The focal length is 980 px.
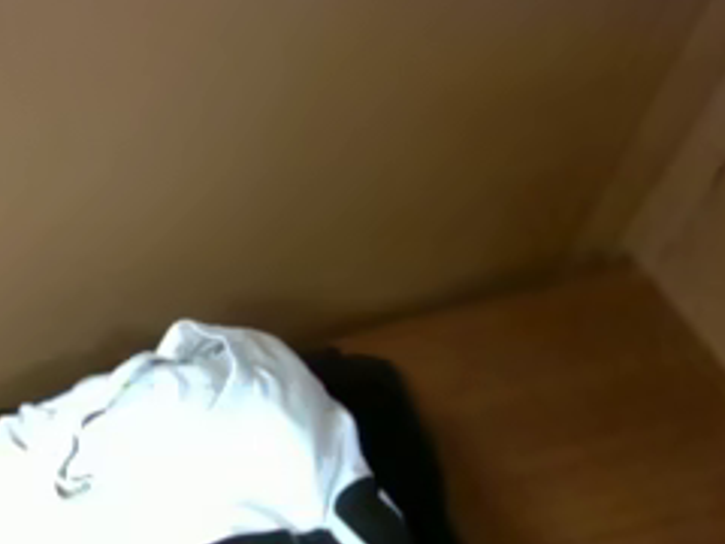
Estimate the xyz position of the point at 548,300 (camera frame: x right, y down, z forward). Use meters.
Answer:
(0.119, 0.020, 0.712)

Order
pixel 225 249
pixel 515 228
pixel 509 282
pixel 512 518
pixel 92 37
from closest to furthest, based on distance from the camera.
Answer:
pixel 92 37 < pixel 225 249 < pixel 512 518 < pixel 515 228 < pixel 509 282

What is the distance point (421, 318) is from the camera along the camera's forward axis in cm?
68.9

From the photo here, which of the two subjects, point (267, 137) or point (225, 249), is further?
point (225, 249)

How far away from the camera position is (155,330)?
58.4 cm

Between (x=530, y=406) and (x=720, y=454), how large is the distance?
10.9 cm

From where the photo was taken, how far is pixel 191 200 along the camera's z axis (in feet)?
1.67

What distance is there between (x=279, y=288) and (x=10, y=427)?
20.0cm

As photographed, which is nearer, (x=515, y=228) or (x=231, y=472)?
(x=231, y=472)

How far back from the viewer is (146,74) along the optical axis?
429 mm

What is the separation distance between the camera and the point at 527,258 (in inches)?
27.51

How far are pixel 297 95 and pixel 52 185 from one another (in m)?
0.12

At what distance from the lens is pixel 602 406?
0.66 meters

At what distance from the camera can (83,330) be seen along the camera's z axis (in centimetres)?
55.4

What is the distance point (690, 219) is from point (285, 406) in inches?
12.91

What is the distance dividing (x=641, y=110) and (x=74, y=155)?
0.34 m

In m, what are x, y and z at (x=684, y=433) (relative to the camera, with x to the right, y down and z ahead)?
(0.187, 0.099, 0.651)

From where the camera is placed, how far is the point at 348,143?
0.53 m

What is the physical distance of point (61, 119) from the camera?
426mm

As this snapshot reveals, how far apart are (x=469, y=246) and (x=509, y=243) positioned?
0.03 metres

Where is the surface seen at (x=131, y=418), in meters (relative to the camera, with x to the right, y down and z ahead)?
(-0.108, 0.069, 0.448)

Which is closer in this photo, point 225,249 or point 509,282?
point 225,249

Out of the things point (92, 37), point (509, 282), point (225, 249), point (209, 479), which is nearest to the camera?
point (92, 37)
